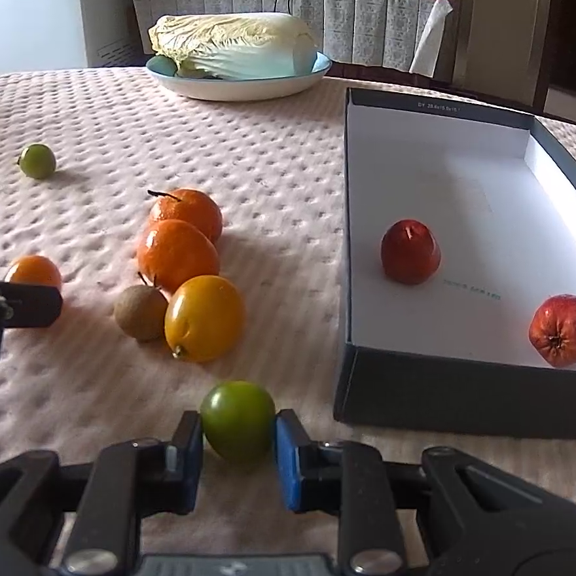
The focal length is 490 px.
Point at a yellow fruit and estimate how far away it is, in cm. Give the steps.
Pixel: (207, 310)
Opposite edges: (196, 362), (213, 275)
Apparent size = sqrt((213 - 196)^2 + (362 - 275)^2) = 89 px
Real size ≈ 3.6 cm
Distance from the camera = focal length * real size / apparent size = 490 * 3.6 / 89 = 19.8 cm
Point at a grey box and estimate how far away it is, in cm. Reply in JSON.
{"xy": [465, 192], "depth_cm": 31.1}
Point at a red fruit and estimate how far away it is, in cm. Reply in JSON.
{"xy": [563, 328], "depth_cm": 17.3}
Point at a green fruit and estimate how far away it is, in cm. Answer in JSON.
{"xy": [236, 414], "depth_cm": 14.1}
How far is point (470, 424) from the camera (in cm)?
16.3
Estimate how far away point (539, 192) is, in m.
0.317
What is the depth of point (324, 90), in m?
0.484
